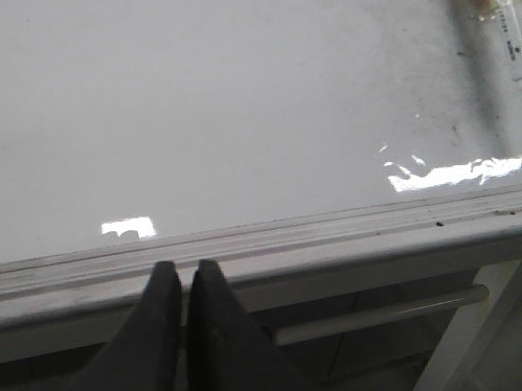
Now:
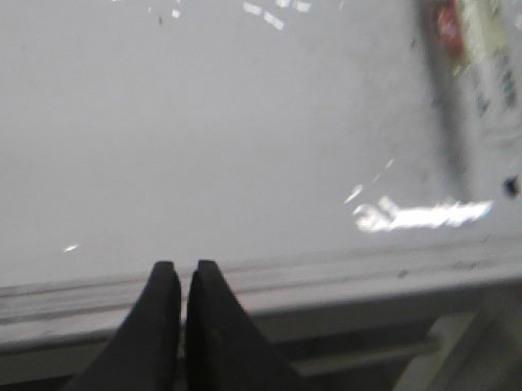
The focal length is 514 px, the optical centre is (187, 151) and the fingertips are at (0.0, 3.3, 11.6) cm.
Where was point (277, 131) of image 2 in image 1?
[295, 92]
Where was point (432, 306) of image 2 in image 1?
[472, 258]
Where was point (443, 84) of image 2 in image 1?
[468, 32]
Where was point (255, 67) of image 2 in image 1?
[269, 30]
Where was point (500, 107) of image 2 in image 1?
out of view
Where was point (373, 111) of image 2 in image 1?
[396, 64]
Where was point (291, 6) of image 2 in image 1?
out of view
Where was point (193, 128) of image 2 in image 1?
[207, 94]
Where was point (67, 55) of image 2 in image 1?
[75, 29]
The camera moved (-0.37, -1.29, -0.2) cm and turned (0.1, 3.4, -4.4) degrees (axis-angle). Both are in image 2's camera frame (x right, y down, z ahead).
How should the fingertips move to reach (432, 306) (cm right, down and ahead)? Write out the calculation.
In image 1: (472, 258)
Lens distortion: small
With the camera's turn undone = (472, 258) rotated by (-0.1, -3.4, 4.4) degrees = (425, 276)
Disparity in y = 276 - 306 = -30 px
Pixels from centre = 276 - 151 = 125 px
Depth = (focal length * move down - pixels from centre * move ahead) / disparity = (514 * (-1.29) - 125 * (-0.2)) / (-30) = (-663.06 - (-25)) / (-30) = -638.06 / (-30) = 21.3 cm
Right of the camera: about 10.0 cm
Down from the camera: about 6.4 cm
Offset = (right, down, depth) - fingertips = (10.0, 6.4, 21.3) - (0.0, 3.3, 11.6) = (10.0, 3.1, 9.7) cm
Would the fingertips close on that exact spot? no
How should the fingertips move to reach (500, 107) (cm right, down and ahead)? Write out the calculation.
In image 1: out of view, so can't triangulate
Depth by eye: about 24.4 cm
Right of the camera: about 14.6 cm
Down from the camera: about -2.1 cm
Offset = (right, down, depth) - fingertips = (14.6, -2.1, 24.4) - (0.0, 3.3, 11.6) = (14.6, -5.4, 12.8) cm
Would the fingertips close on that exact spot? no
